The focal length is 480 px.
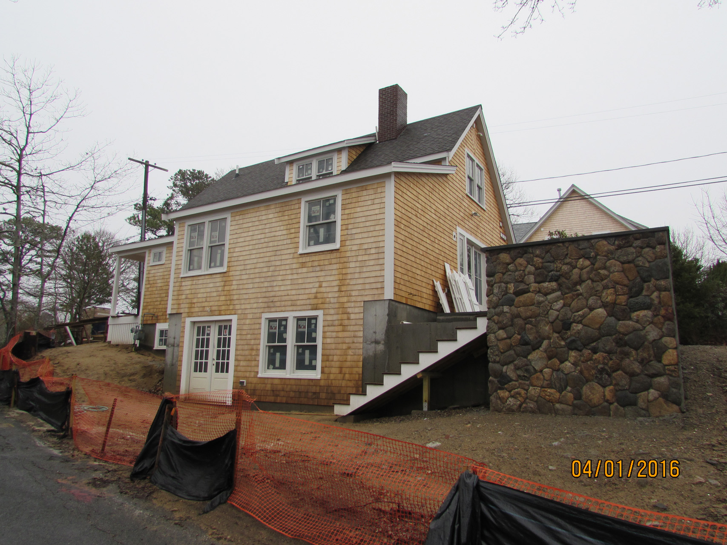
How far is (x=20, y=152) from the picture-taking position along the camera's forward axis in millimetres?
21219

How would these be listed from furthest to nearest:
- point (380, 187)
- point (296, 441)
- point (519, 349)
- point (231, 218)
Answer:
point (231, 218), point (380, 187), point (519, 349), point (296, 441)

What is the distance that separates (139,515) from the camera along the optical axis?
5188mm

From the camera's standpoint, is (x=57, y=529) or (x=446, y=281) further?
(x=446, y=281)

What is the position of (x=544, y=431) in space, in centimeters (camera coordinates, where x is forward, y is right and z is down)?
(661, 250, 220)

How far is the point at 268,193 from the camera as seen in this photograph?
1241 centimetres

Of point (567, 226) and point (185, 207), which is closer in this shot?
point (185, 207)

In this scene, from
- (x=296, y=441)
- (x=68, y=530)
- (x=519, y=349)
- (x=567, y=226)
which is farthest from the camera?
(x=567, y=226)

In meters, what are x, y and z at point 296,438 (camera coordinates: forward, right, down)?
(5.89, -0.82, 2.04)

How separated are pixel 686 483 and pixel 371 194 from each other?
793 cm

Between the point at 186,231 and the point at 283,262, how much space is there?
4.07m

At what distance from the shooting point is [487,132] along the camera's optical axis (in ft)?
51.0

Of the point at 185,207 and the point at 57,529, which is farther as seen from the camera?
the point at 185,207

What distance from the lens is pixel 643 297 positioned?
7.11m

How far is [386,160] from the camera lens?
40.8 ft

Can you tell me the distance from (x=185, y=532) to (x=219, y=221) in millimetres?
10093

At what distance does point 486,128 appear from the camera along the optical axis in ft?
50.8

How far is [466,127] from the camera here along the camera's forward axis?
44.0ft

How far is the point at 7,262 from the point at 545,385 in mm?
22543

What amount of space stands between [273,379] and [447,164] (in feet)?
22.2

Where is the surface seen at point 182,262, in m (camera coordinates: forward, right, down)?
(14.09, -5.34, -0.31)

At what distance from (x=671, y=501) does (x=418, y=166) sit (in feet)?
27.0

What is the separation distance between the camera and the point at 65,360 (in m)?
17.1
